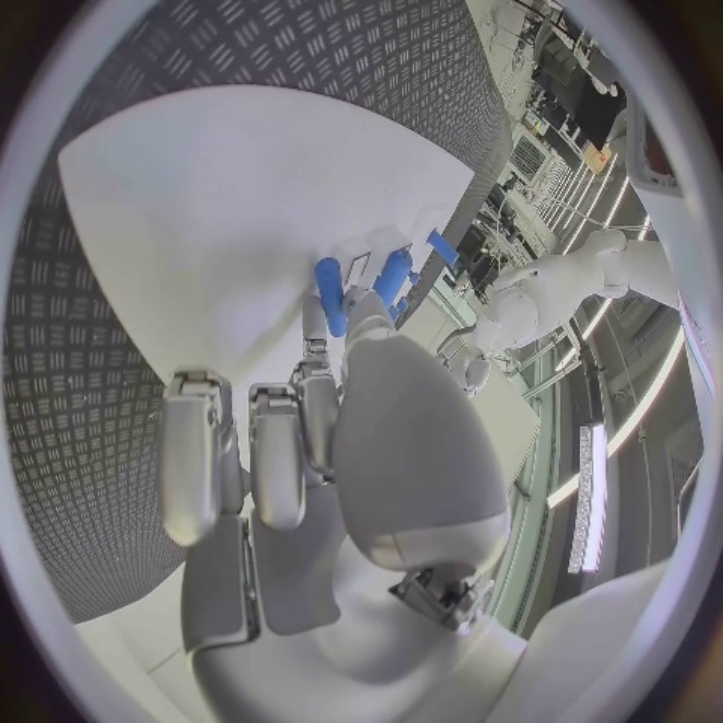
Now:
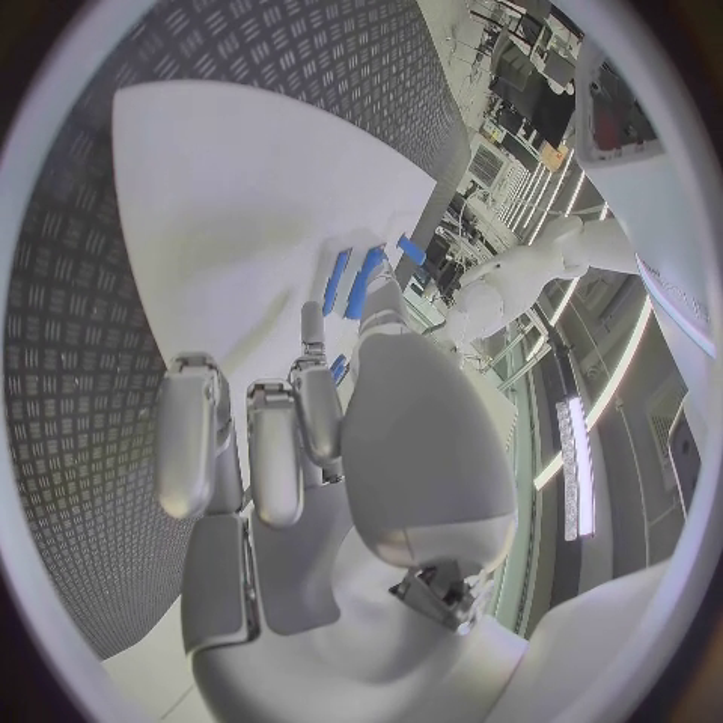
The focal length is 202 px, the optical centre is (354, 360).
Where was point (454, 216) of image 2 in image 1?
[492, 208]
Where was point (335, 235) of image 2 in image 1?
[355, 235]
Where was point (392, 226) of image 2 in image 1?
[421, 222]
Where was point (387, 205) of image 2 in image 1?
[418, 200]
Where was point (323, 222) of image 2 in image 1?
[340, 222]
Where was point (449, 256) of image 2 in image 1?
[485, 249]
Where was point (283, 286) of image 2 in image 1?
[295, 291]
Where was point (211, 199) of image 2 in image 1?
[202, 214]
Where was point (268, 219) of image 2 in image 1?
[273, 225]
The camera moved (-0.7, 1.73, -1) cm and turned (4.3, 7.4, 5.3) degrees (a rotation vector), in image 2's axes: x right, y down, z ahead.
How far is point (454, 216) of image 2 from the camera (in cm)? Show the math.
Match in image 1: (492, 208)
Lens distortion: too large to triangulate
Estimated depth ≈ 71.1 cm
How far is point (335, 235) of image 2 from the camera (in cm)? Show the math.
Match in image 1: (355, 235)
Lens distortion: too large to triangulate
Estimated depth ≈ 13.5 cm
